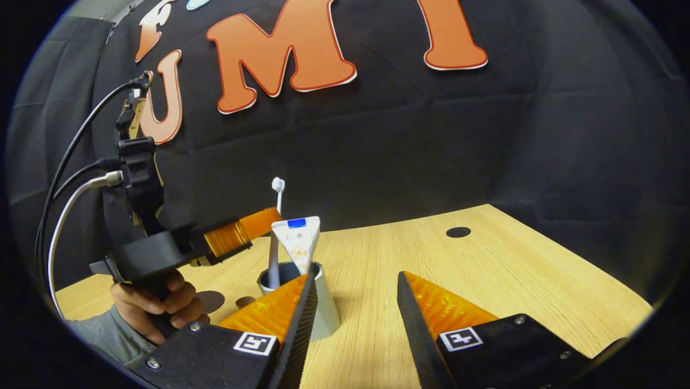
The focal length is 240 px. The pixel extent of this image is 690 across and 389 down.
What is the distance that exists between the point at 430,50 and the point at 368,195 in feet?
1.326

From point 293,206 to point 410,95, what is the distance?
1.349ft

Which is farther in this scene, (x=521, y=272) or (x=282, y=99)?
(x=282, y=99)

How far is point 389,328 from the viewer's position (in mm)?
233

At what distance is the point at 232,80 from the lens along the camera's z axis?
1.551ft

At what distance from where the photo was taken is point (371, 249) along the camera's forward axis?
466 millimetres

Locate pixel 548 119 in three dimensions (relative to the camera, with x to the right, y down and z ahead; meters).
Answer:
(0.517, -0.199, 0.401)

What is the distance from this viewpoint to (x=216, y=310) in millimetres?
304

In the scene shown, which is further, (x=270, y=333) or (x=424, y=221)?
(x=424, y=221)

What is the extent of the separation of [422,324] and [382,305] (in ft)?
0.711

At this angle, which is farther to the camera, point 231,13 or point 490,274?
point 231,13

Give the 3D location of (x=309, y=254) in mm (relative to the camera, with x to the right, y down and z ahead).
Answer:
(-34, 65, 217)

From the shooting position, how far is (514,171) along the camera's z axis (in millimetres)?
483

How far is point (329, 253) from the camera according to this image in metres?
0.487

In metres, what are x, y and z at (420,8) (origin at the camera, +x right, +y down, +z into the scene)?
(0.169, -0.464, 0.349)

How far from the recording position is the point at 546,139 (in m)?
0.425

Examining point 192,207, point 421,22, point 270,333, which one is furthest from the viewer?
point 192,207

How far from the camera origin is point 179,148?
566 millimetres

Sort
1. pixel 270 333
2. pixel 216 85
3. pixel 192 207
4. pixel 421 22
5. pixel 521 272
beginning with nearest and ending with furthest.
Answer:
1. pixel 270 333
2. pixel 521 272
3. pixel 421 22
4. pixel 216 85
5. pixel 192 207

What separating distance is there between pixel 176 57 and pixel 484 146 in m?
0.896

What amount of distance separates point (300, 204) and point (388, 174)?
9.19 inches

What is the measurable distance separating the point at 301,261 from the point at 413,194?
397 millimetres

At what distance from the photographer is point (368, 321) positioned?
25.4 cm
